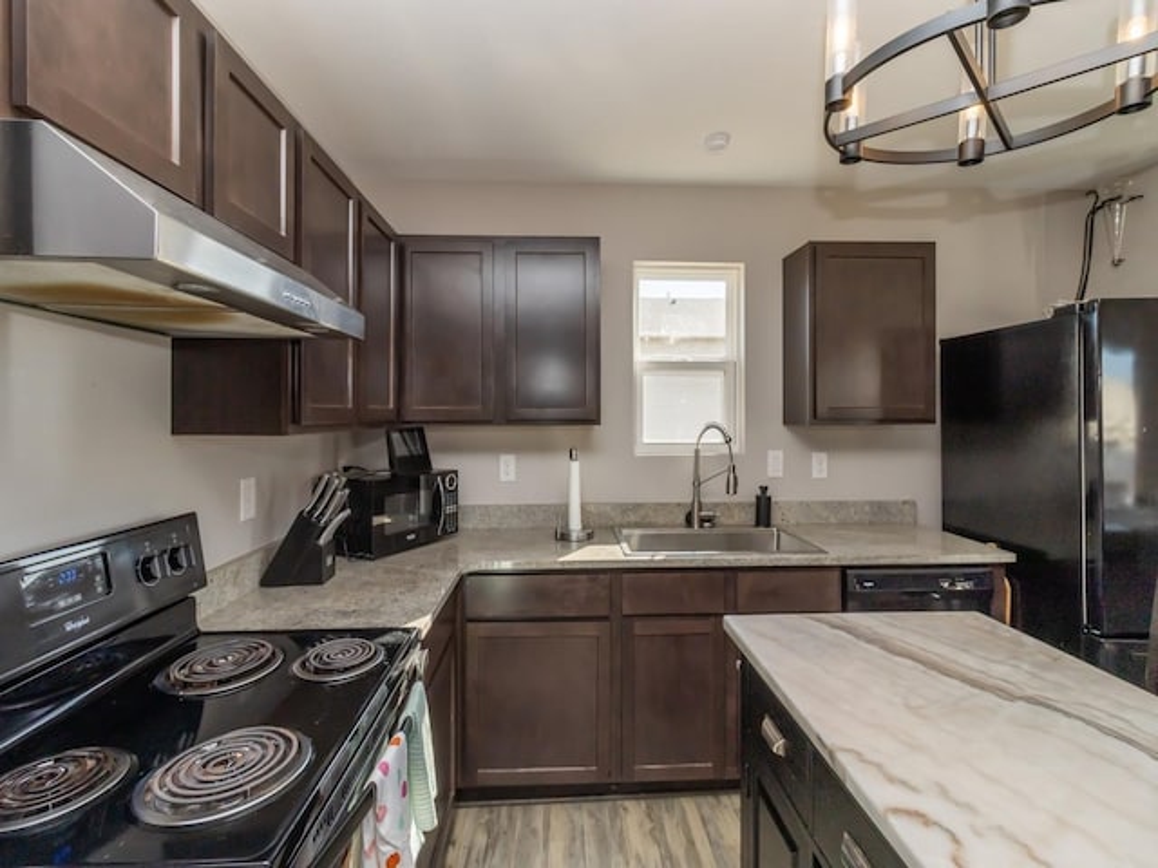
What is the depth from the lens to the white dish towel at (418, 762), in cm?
127.8
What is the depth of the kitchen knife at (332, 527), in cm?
183.9
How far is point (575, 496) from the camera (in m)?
2.49
